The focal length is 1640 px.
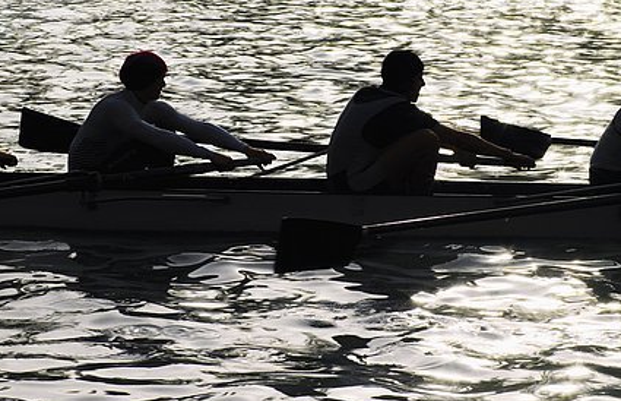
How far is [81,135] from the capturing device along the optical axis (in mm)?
15114

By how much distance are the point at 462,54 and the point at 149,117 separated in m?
16.6

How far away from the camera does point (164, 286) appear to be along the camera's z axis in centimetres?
1373

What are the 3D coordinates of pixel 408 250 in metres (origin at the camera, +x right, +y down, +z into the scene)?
(0.89, 0.46, 14.90)

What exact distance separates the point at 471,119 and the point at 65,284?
11.5 metres

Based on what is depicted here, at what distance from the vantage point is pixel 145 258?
14.6 meters

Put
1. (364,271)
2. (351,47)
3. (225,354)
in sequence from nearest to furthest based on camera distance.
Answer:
(225,354), (364,271), (351,47)

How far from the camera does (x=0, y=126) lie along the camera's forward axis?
74.6 feet

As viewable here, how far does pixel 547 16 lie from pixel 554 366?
26.6 m

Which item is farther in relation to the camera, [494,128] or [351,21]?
[351,21]

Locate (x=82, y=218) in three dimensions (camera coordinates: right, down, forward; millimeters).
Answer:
(-2118, 170, 15266)

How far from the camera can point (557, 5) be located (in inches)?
1568

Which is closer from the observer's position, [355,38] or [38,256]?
[38,256]

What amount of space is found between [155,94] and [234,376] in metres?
4.48

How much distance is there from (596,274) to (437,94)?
12468 millimetres

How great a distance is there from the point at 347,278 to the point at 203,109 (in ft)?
36.8

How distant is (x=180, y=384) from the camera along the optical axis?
11025mm

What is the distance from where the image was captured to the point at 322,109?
80.9 feet

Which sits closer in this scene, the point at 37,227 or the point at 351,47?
the point at 37,227

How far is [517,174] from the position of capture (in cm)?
1958

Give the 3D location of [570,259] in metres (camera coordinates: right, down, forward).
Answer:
(2.31, 0.53, 14.59)

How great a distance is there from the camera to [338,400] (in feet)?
35.2

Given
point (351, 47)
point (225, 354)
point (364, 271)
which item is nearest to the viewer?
point (225, 354)
